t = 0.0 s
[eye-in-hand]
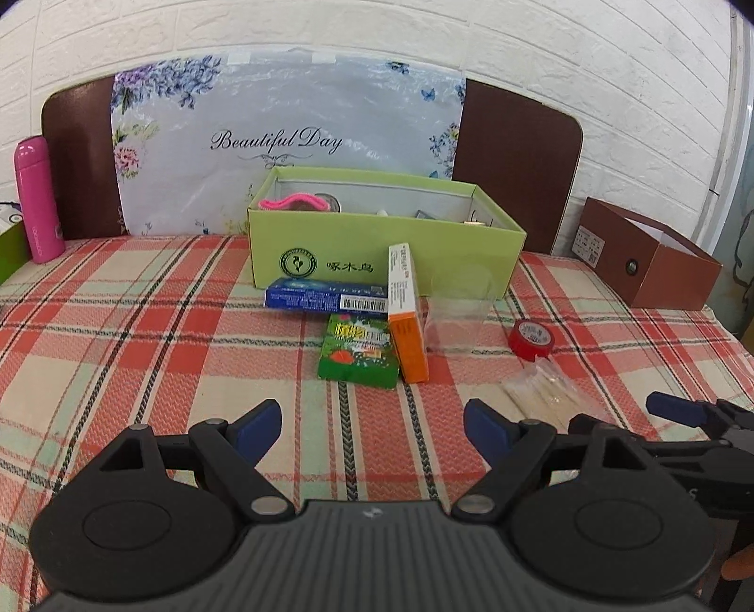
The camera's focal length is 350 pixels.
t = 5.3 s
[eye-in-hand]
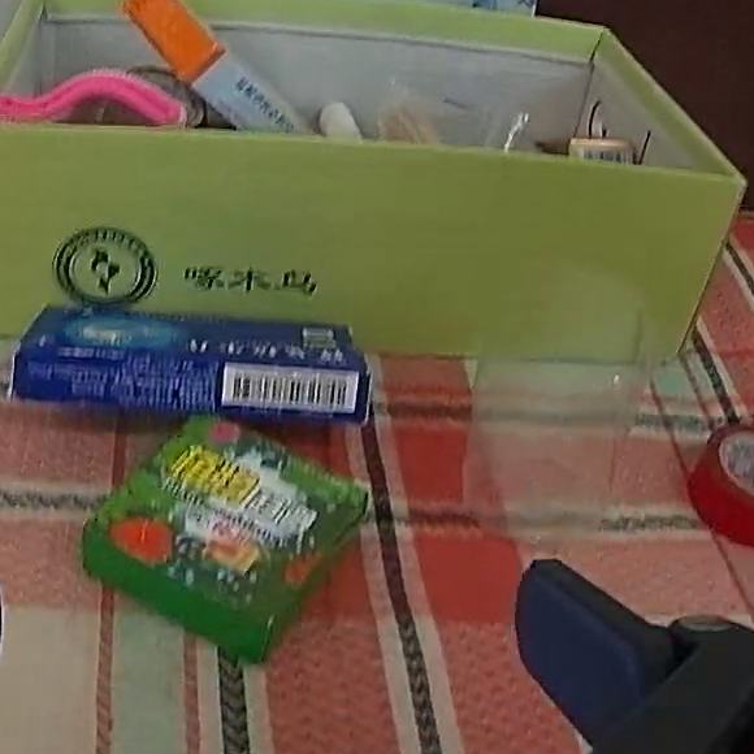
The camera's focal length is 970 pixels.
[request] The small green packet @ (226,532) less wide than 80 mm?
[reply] yes
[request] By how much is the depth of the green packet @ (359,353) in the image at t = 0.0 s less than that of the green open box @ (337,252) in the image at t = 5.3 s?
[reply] 66 mm
